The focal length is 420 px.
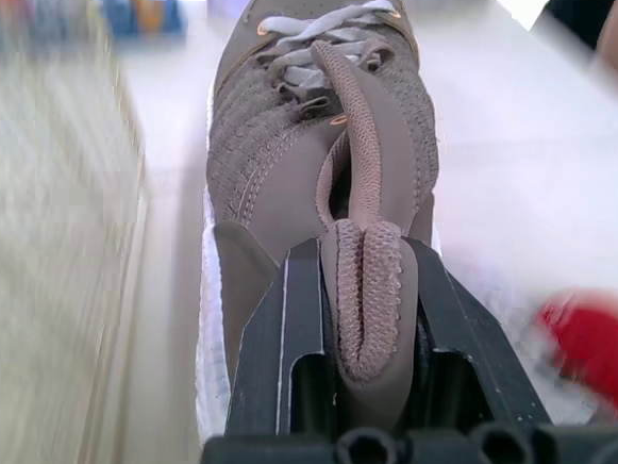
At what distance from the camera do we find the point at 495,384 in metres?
0.06

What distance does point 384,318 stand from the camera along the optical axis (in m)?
0.06

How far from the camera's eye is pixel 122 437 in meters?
0.20

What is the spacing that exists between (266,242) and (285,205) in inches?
0.41

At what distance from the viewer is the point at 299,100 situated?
0.14 m

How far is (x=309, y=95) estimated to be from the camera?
0.444 ft

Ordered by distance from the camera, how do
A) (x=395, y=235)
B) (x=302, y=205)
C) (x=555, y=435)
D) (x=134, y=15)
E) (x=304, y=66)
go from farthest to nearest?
(x=134, y=15) → (x=304, y=66) → (x=302, y=205) → (x=395, y=235) → (x=555, y=435)

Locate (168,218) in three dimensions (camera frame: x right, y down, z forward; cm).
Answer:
(-9.6, -0.9, 28.3)

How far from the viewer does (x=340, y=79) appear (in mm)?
113

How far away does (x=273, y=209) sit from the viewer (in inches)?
4.12

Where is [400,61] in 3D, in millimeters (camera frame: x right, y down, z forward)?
(33, -62, 150)

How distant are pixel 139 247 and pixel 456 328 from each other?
244 millimetres

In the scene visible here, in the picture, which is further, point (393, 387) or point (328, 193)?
point (328, 193)

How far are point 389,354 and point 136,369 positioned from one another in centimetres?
20.0

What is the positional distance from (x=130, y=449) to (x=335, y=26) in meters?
0.21

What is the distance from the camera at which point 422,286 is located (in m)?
0.07

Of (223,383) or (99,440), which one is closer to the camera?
(223,383)

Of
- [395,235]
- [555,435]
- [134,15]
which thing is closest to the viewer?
[555,435]

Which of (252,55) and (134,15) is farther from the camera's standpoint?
(134,15)

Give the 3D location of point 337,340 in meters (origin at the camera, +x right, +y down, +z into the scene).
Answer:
(0.004, 0.016, 0.063)

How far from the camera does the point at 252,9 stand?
184 millimetres

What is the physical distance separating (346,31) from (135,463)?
21.5 centimetres

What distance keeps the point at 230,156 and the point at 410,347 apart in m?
0.09
